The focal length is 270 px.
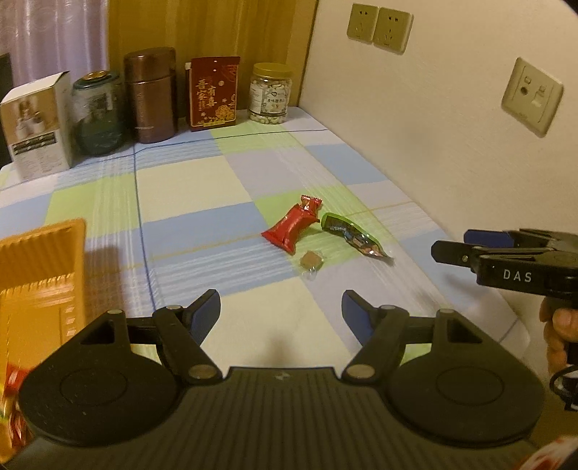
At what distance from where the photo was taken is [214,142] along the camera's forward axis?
53.0 cm

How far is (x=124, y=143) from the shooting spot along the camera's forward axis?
49.4 cm

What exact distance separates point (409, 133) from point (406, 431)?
51.5cm

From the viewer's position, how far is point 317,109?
0.674 metres

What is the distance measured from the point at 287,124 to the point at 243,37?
9.88 inches

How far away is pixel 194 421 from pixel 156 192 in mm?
414

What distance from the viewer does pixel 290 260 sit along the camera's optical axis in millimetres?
341

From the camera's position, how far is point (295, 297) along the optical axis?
0.305 meters

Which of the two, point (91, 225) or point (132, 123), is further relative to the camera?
point (132, 123)

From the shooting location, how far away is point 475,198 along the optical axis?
0.361 m

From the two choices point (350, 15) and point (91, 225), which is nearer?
point (91, 225)

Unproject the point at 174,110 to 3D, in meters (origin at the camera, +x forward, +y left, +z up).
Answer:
(0.504, 0.228, 0.252)

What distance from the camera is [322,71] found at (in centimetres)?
61.0

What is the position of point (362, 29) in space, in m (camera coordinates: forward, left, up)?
(0.447, -0.174, 0.430)

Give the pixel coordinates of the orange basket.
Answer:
(43, 260)

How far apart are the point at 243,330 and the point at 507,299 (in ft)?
1.399

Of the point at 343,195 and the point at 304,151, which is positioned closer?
the point at 343,195

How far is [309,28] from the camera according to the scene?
22.45 inches
